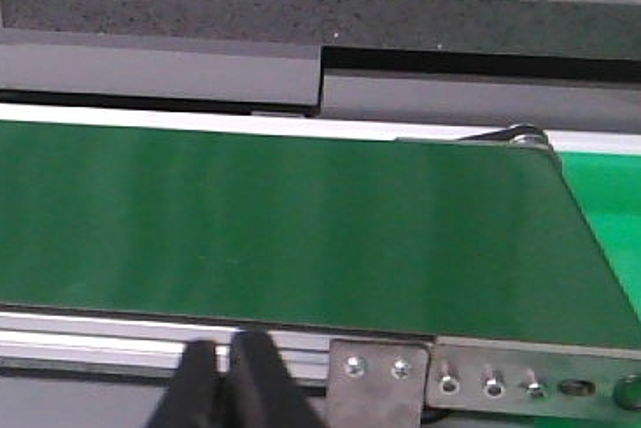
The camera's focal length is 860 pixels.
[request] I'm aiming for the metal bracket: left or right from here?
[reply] right
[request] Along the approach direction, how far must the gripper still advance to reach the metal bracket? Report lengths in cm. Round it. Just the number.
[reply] 16
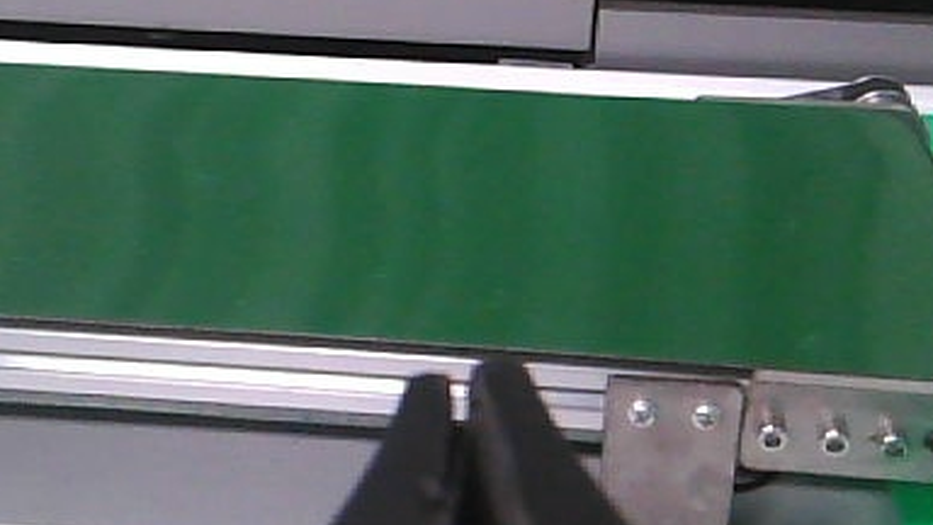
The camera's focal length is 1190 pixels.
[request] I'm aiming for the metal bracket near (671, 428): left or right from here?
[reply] right
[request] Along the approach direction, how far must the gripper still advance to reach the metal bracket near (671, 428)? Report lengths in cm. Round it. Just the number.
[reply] 16
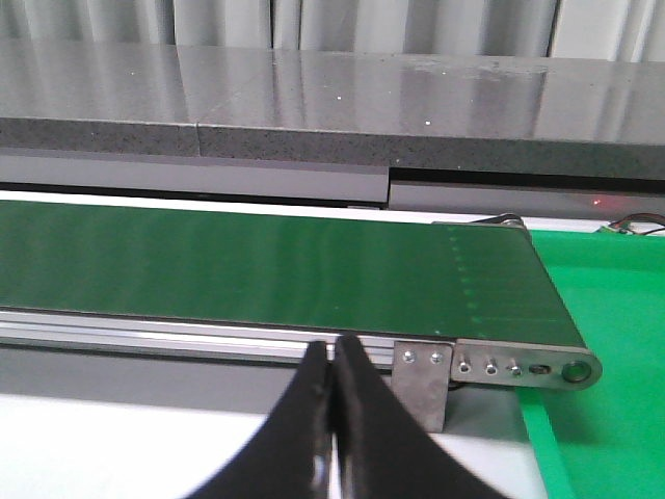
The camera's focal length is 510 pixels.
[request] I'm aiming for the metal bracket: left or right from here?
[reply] right
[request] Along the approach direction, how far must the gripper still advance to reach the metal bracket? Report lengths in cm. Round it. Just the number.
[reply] 16
